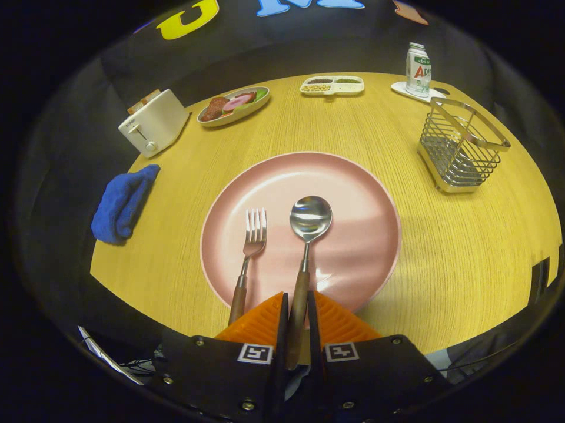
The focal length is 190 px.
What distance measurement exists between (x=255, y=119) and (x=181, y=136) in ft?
0.791

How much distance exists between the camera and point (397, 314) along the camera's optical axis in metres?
0.124

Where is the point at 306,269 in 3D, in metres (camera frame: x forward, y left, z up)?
(0.156, -0.020, -0.056)

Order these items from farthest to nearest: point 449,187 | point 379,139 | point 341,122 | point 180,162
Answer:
point 180,162 > point 341,122 > point 379,139 > point 449,187

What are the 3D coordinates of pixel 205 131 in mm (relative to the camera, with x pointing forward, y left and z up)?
(418, 197, 230)

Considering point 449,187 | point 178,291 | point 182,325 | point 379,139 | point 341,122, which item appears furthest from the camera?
point 341,122

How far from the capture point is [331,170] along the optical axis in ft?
0.700

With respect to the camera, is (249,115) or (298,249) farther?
(249,115)

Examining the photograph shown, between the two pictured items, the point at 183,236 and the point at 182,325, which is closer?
the point at 182,325

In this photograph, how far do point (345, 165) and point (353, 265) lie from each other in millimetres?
122

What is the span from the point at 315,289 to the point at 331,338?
83 millimetres

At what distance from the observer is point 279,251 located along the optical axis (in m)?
0.191

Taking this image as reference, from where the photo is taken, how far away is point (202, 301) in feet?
0.622

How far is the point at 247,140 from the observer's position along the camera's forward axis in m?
0.335

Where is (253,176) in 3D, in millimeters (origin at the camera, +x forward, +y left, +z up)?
(234, 37, 50)

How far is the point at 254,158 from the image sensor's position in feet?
0.975

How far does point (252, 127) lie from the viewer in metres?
0.358

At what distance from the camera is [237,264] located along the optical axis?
0.195 meters

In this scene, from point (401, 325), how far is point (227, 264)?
18.8 cm

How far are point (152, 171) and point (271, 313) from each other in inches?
17.02

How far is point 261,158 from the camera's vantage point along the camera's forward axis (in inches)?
11.48

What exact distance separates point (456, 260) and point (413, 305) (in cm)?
7.1

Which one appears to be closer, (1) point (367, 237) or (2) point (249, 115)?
(1) point (367, 237)
